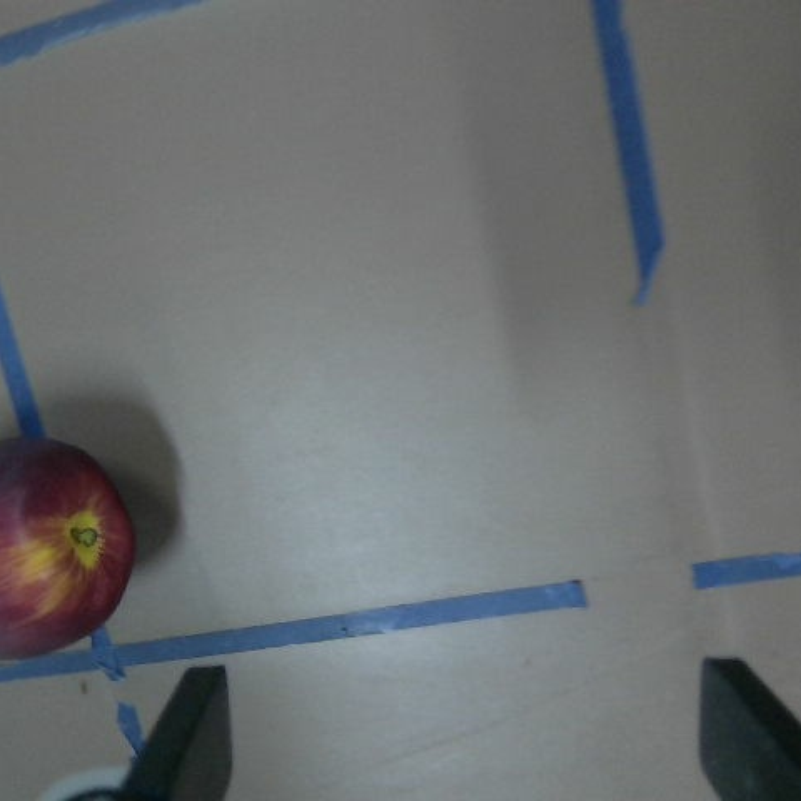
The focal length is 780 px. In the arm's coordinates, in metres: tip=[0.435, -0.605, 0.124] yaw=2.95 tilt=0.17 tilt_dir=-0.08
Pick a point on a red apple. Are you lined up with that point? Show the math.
Red apple: at (4, 549)
Going straight down, the gripper lands at: (493, 513)
Gap right in the picture ≈ -0.150 m
Gap up in the picture ≈ 0.002 m
Picture right, in the arm's axes = (cos(yaw), sin(yaw)) = (cos(2.95), sin(2.95)) = (-0.982, 0.190)
Picture up, in the arm's axes = (-sin(yaw), cos(yaw)) = (-0.190, -0.982)
Move = gap right * picture right + gap up * picture up = -0.150 * (-0.982, 0.190) + 0.002 * (-0.190, -0.982) = (0.147, -0.030) m
Goal = tip + move = (0.435, -0.605) + (0.147, -0.030) = (0.582, -0.635) m
Distance to move = sqrt(0.147^2 + (-0.030)^2) = 0.150 m
Lined up (within 0.02 m)? 0.150 >= 0.02, so no
